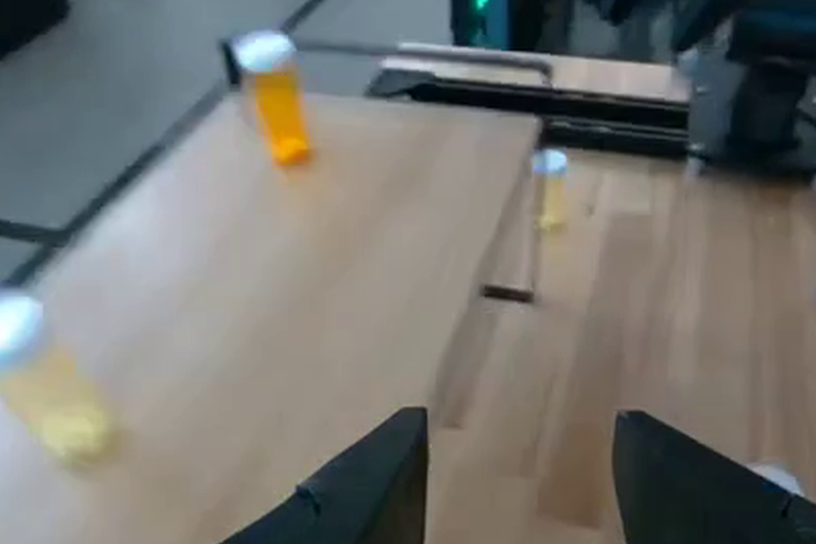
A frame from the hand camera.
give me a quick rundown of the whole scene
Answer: A blurry wrist-camera view looks over a raised light-wood board and a wooden tabletop, with two dark gripper fingers at the bottom. Several white-capped bottles stand around, one orange and others yellowish. Dark equipment sits at the top right, and the floor on the left is grey with dark lines.
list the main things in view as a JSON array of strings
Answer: ["orange bottle with white cap", "yellowish bottles with white caps", "raised light-wood board", "wooden tabletop", "dark gripper fingers", "black equipment", "grey floor"]
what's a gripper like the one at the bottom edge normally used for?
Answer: Grasping and holding objects
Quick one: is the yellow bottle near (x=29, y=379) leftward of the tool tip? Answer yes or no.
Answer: Yes
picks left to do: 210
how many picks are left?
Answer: There are 210 picks left.
